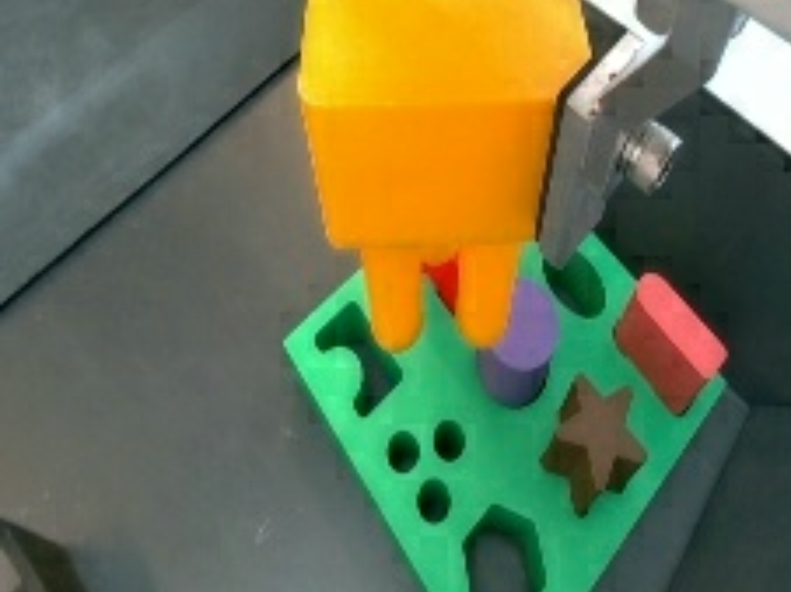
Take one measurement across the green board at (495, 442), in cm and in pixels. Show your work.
True size ≈ 19.0 cm
Opposite edges: (382, 510), (629, 364)
Size in the image = √((629 - 382)² + (510 - 364)²) = 287 px
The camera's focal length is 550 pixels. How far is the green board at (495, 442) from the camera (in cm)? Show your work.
Depth = focal length × true size / size in the image = 550 × 19.0 / 287 = 36.4 cm
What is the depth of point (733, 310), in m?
0.422
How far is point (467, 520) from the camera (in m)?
0.349
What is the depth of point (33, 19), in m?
0.463
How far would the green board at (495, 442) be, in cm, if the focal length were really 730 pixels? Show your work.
Depth = focal length × true size / size in the image = 730 × 19.0 / 287 = 48.3 cm
